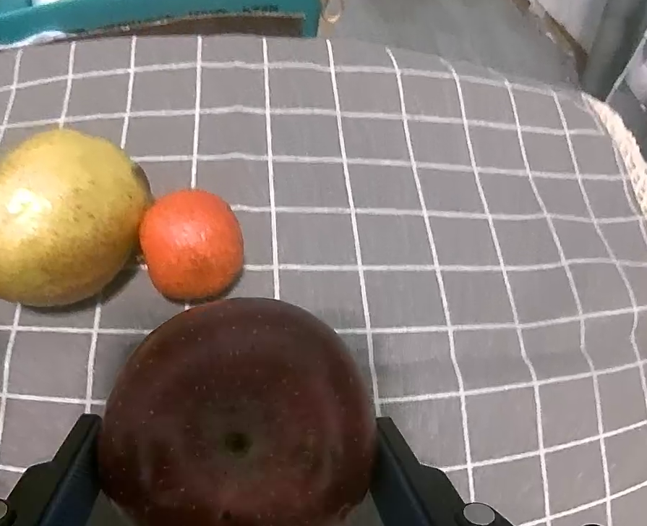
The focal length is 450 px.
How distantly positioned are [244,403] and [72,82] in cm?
24.0

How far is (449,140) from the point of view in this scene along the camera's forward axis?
258 mm

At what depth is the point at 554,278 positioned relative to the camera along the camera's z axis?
0.225 meters

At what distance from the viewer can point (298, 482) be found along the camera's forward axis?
82 mm

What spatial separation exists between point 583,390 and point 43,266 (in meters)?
0.249

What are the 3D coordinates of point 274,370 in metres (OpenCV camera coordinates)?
(-0.010, 0.023, 0.092)

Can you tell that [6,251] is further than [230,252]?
No

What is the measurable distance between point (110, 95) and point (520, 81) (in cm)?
27.0

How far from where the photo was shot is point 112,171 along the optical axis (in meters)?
0.157

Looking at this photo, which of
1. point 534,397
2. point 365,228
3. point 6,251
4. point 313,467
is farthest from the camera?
point 365,228

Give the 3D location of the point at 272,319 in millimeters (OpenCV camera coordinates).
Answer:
(-12, 13, 101)

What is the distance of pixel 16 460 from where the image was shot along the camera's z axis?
136 millimetres

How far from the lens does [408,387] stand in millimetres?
187

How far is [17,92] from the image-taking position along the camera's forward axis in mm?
220

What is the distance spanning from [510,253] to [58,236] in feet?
0.714

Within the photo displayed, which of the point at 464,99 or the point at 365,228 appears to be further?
the point at 464,99

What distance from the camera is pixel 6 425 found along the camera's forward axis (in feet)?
0.466

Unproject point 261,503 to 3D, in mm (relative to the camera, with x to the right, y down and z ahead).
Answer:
(-11, 47, 78)

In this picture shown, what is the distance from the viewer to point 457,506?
0.077 meters

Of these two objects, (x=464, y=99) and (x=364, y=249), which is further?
(x=464, y=99)

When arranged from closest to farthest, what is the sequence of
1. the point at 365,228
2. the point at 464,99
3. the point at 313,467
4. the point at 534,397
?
the point at 313,467 < the point at 534,397 < the point at 365,228 < the point at 464,99

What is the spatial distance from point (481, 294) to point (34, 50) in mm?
307

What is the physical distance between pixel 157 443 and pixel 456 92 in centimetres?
26.5
